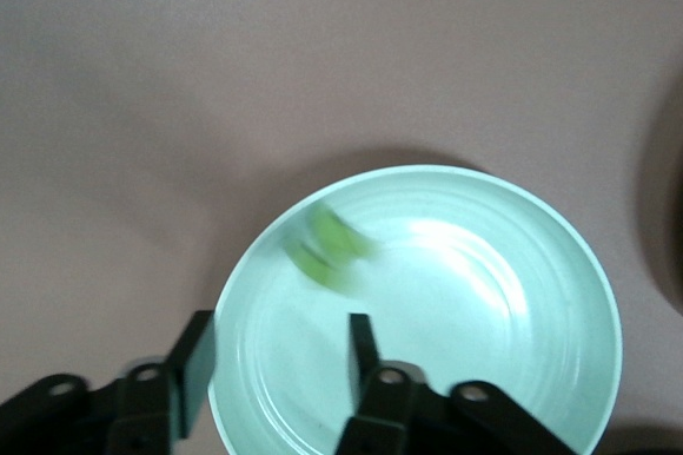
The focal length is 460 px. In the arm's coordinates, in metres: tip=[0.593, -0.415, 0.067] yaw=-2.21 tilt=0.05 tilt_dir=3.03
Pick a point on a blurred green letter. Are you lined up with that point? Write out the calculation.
Blurred green letter: pixel (327, 242)
Spot straight below the gripper: (286, 285)
Gap right in the picture ≈ 0.021 m
Gap up in the picture ≈ 0.022 m
Picture right, in the arm's axes = (cos(yaw), sin(yaw)) = (cos(-2.21), sin(-2.21)) = (-0.597, -0.803)
Picture up, in the arm's axes = (-sin(yaw), cos(yaw)) = (0.803, -0.597)
Move = gap right × picture right + gap up × picture up = 0.021 × (-0.597, -0.803) + 0.022 × (0.803, -0.597) = (0.005, -0.030) m
Target = tip + move = (0.593, -0.415) + (0.005, -0.030) = (0.598, -0.445) m
Distance to move = √(0.005² + (-0.030)²) = 0.030 m
Lined up (within 0.02 m)? 0.030 ≥ 0.02, so no
